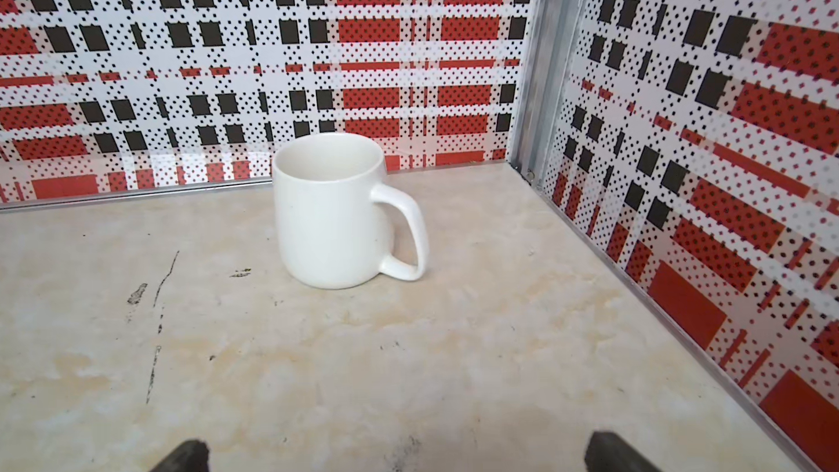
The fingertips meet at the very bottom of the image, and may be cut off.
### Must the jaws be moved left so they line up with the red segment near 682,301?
Nope.

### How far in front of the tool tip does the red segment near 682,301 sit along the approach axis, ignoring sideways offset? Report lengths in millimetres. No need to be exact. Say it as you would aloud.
Two hundred thirteen millimetres.

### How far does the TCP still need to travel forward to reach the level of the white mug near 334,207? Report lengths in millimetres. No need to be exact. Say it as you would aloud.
One hundred eighty-one millimetres.

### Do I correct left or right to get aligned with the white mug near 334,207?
Left.

